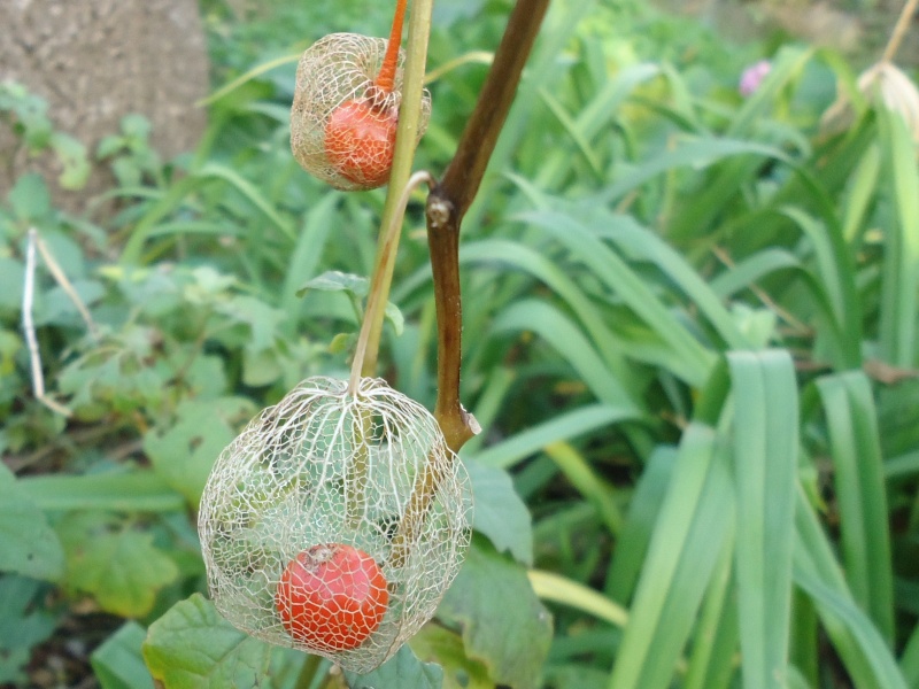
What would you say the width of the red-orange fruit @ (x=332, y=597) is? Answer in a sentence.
Edge to edge, the red-orange fruit @ (x=332, y=597) spans 1.7 centimeters.
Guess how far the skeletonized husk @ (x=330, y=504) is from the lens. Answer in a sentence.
The depth of the skeletonized husk @ (x=330, y=504) is 17.8 centimeters.
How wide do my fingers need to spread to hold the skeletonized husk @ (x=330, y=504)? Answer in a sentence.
A gripper closing on the skeletonized husk @ (x=330, y=504) needs an opening of about 4.5 centimeters.
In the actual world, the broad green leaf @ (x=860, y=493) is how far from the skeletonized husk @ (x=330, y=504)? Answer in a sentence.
The vector from the broad green leaf @ (x=860, y=493) to the skeletonized husk @ (x=330, y=504) has a length of 18.8 centimeters.
